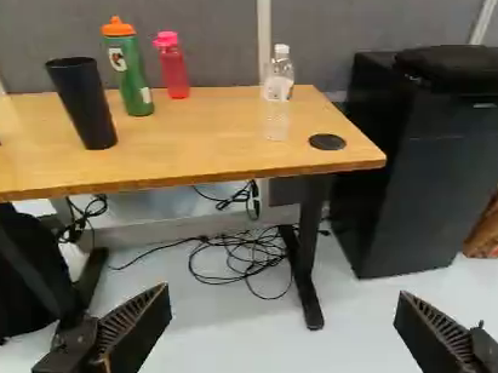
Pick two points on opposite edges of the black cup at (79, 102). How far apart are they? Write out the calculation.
Physical size ≈ 7.9 cm
Endpoints: (67, 109), (103, 92)
Size in pixels = √((103 − 67)² + (109 − 92)²) = 40 px
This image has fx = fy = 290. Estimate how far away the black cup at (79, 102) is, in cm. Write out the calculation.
Distance = focal length × physical size ÷ size in pixels = 290 × 7.9 ÷ 40 = 57.3 cm
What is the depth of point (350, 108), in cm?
117.1
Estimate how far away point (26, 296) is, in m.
0.939
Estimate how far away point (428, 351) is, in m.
0.143
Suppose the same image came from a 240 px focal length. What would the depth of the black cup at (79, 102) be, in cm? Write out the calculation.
Distance = focal length × physical size ÷ size in pixels = 240 × 7.9 ÷ 40 = 47.4 cm
